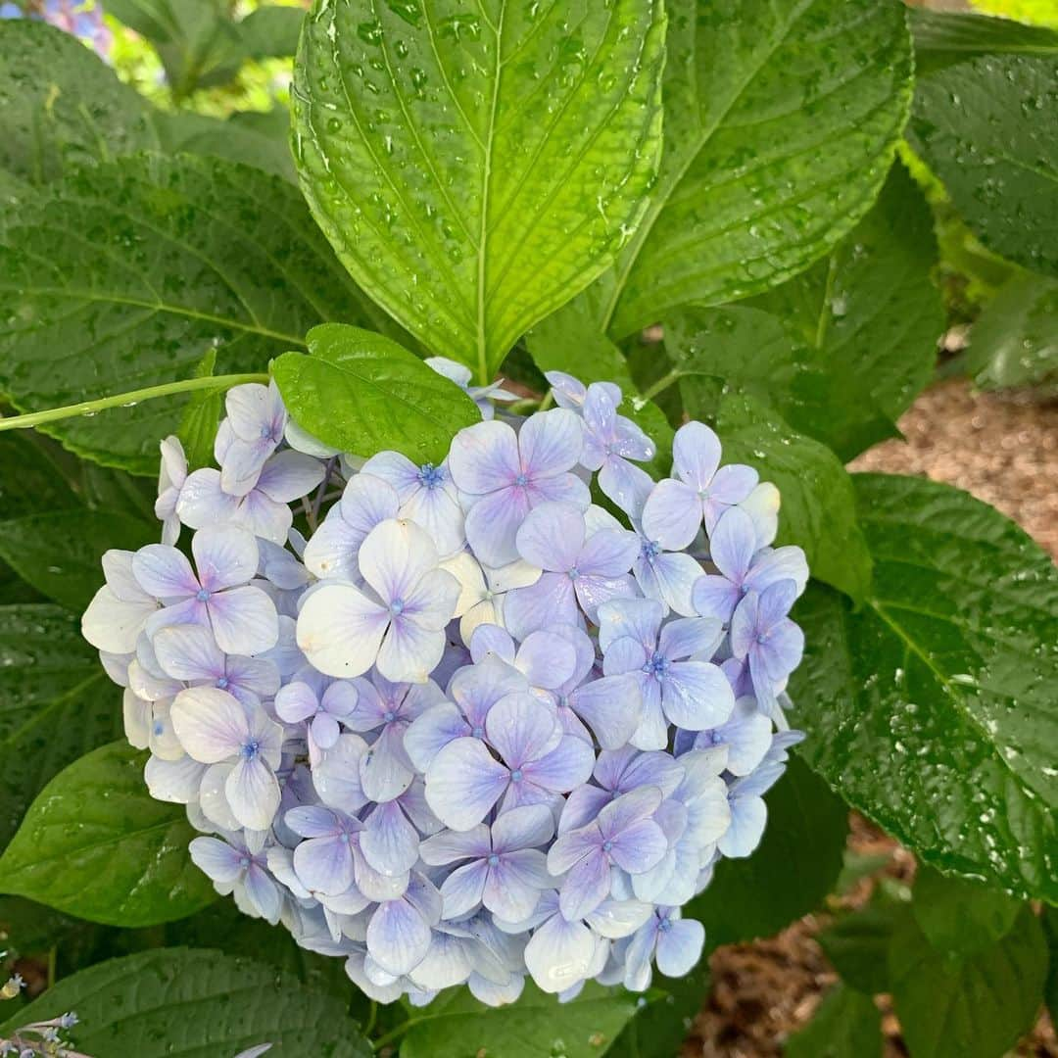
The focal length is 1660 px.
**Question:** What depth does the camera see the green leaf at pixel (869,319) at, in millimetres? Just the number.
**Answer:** 493

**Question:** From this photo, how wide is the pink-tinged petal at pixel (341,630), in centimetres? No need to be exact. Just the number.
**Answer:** 2

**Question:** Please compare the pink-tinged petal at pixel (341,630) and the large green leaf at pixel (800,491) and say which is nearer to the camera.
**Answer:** pink-tinged petal

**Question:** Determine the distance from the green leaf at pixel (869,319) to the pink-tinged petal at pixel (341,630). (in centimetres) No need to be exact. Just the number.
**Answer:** 24

